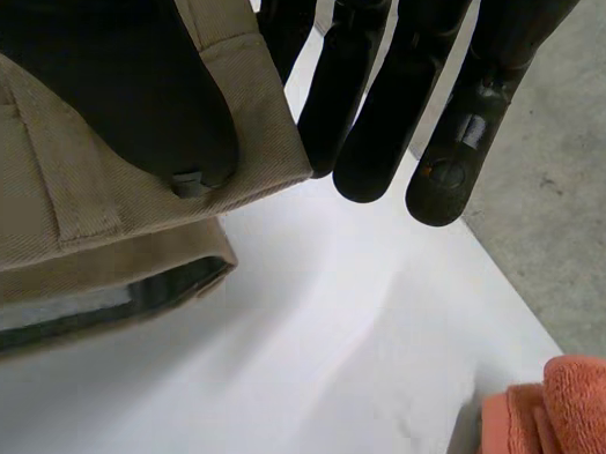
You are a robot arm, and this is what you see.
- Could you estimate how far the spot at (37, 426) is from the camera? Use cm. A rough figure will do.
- Roughly 13 cm.
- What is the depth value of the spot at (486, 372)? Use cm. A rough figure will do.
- Its depth is about 37 cm.
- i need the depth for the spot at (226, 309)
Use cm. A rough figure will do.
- Maybe 20 cm.
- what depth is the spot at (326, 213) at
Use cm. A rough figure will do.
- 32 cm, roughly.
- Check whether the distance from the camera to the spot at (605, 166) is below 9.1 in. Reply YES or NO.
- NO.
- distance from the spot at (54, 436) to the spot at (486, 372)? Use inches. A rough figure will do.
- I get 13 in.
